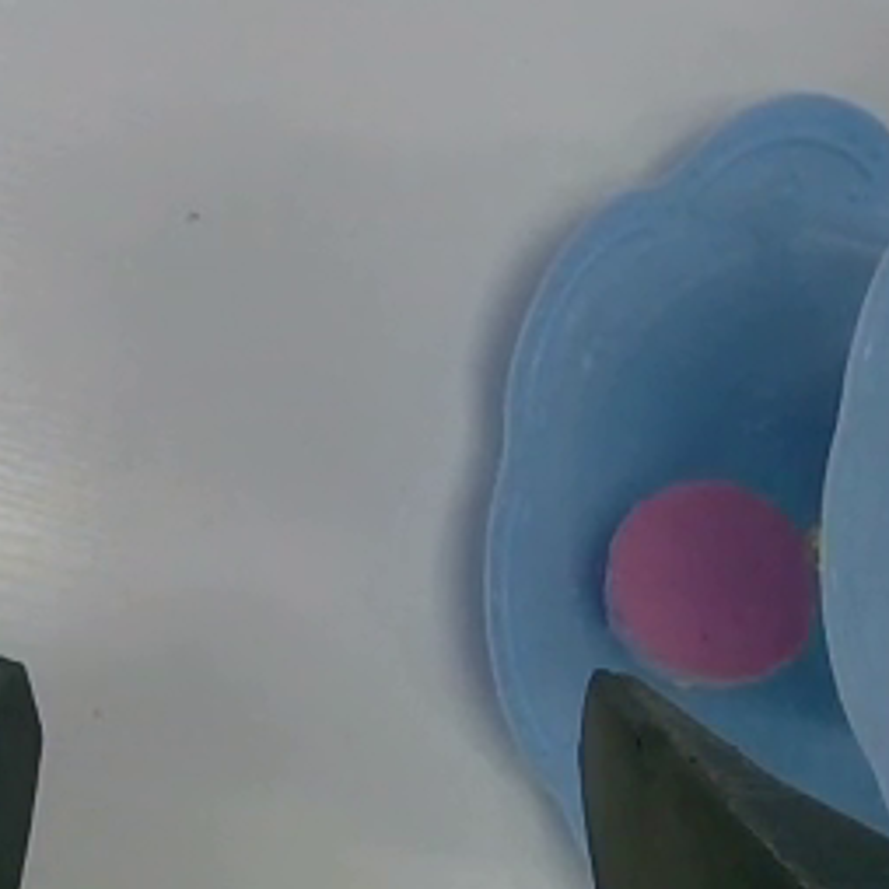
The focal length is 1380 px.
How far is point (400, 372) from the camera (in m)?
0.366
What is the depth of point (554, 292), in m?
0.370
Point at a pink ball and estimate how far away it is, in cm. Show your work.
Pixel: (708, 572)
Opposite edges: (710, 484), (710, 684)
Size in pixels = 684 − 484 = 200 px
Real size ≈ 5.3 cm
Depth = focal length × real size ÷ size in pixels = 1380 × 5.3 ÷ 200 = 36.6 cm
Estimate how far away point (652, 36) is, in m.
0.399
